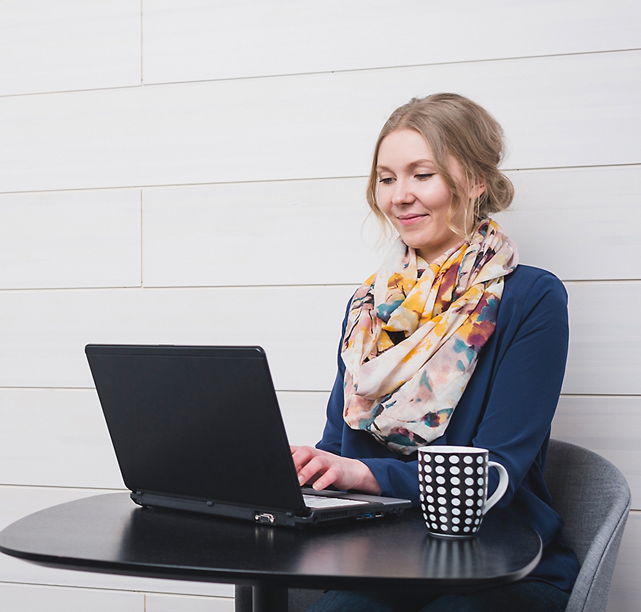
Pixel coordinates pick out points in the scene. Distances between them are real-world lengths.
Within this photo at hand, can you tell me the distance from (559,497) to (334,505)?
0.66 m

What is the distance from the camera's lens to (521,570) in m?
0.73

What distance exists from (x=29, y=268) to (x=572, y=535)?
65.9 inches

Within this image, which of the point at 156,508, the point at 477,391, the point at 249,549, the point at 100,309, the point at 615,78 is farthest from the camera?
the point at 100,309

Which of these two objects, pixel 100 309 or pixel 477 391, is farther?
pixel 100 309

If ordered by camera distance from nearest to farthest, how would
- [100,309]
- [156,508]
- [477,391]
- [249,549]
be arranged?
[249,549] → [156,508] → [477,391] → [100,309]

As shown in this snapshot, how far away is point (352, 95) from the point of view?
1.92 meters

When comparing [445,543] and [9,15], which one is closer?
[445,543]

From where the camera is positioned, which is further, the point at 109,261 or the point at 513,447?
the point at 109,261

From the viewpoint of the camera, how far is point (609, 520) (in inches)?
44.1

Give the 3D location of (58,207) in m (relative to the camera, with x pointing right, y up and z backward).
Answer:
(-0.79, 0.30, -2.11)

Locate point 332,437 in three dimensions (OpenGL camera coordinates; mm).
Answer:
(26, -288, -1532)

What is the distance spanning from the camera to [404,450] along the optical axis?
4.33 feet

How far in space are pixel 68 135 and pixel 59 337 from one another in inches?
23.9

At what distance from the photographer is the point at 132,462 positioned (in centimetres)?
107

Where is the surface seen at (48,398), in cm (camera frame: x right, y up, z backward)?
(-82, -28, -211)

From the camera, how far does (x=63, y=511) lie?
1.08 metres

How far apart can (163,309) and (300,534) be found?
126 cm

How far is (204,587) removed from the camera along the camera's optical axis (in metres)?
1.98

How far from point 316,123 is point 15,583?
64.7 inches

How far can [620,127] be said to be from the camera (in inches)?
69.5

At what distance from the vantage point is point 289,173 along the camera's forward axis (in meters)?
1.96

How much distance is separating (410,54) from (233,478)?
1.35 meters
